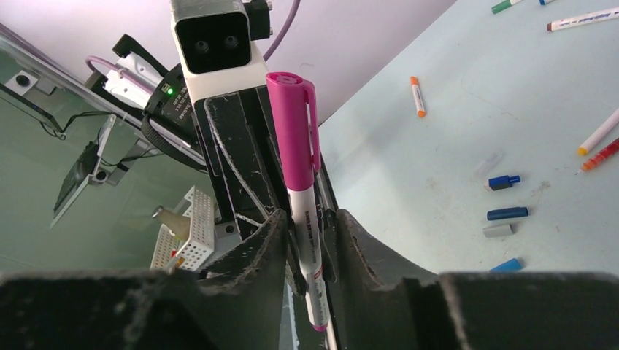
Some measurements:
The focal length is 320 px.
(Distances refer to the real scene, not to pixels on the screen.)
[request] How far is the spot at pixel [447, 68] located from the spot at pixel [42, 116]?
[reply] About 0.97 meters.
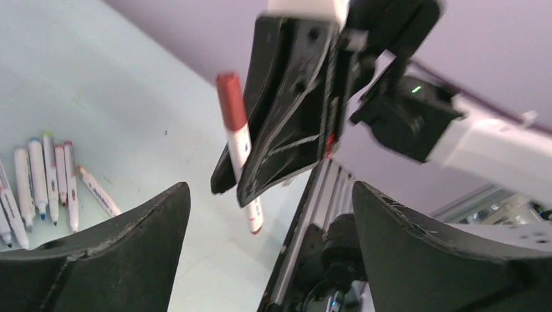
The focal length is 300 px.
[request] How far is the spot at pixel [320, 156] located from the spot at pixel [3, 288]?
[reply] About 0.19 meters.
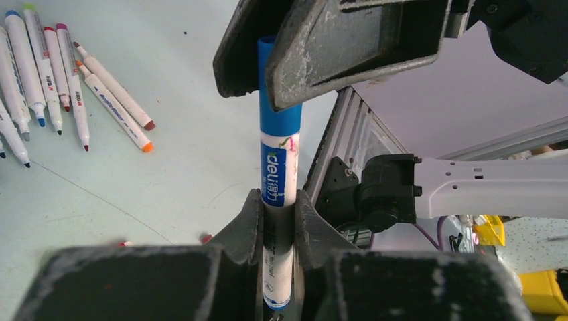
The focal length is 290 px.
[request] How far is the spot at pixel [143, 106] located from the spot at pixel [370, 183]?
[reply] About 0.28 meters.
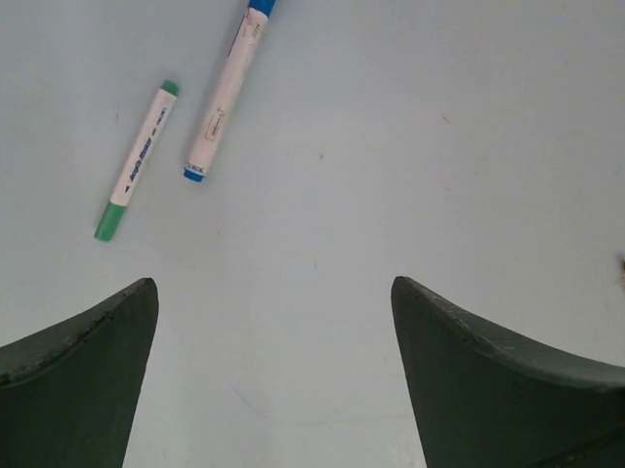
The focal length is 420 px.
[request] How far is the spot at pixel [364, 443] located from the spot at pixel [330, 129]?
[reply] About 0.21 meters.
